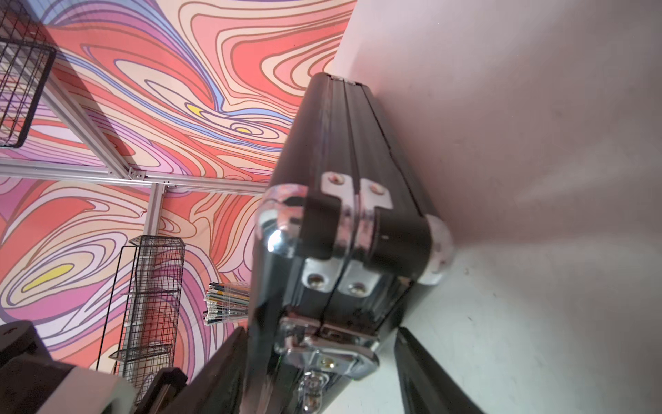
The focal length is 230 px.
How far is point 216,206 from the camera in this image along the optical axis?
773mm

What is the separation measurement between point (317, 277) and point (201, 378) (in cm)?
4.2

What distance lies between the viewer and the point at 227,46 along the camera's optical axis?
37.6cm

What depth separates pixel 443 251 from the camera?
2.85 inches

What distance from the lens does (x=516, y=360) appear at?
102 mm

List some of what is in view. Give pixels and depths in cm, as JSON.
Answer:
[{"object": "metal latch", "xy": [321, 348], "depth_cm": 8.6}]

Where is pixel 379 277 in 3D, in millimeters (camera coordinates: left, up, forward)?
(-18, -21, 73)

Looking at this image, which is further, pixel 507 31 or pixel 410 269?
pixel 507 31

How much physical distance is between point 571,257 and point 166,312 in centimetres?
77.1

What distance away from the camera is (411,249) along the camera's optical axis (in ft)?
0.233

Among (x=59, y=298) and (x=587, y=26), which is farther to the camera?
(x=59, y=298)

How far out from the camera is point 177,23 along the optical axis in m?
0.344

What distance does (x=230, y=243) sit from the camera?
2.462ft

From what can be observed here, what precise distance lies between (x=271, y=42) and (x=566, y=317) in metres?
0.437

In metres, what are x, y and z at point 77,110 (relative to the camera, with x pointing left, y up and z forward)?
(0.480, 0.177, 0.454)

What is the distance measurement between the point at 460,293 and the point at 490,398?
45 millimetres

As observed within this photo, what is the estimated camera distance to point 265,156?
67.6 cm

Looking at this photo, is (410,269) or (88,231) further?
(88,231)
